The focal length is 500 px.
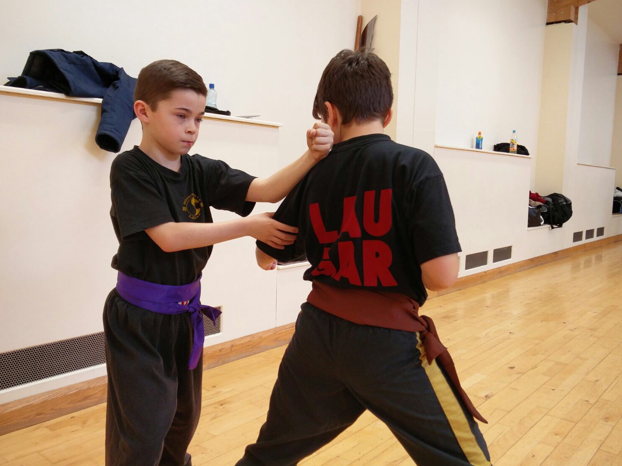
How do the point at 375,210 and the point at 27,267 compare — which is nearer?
the point at 375,210

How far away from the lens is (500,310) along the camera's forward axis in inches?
148

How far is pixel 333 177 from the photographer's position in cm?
99

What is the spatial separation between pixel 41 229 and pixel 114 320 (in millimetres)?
892

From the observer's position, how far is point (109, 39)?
7.32ft

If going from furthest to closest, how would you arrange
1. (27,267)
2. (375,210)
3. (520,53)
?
(520,53)
(27,267)
(375,210)

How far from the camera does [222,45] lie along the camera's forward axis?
270cm

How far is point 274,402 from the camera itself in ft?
3.57

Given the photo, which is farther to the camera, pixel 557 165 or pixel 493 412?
pixel 557 165

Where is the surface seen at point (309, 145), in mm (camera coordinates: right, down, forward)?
(-3, -184, 1045)

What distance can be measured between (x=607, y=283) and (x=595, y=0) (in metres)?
3.60

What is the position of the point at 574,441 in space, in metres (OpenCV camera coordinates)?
(0.97, 0.77, 1.83)

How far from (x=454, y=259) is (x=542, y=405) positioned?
64.0 inches

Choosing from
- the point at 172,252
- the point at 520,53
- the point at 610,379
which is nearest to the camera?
the point at 172,252

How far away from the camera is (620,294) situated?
4.27m

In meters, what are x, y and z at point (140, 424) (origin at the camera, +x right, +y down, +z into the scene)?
(-0.39, 0.43, 1.14)

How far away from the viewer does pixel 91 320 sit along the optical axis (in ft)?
6.70

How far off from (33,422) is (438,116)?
378 cm

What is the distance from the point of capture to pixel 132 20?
2.30m

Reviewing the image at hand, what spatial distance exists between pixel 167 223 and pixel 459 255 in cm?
386

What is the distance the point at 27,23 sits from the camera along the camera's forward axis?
197cm

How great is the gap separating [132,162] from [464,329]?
2650 mm
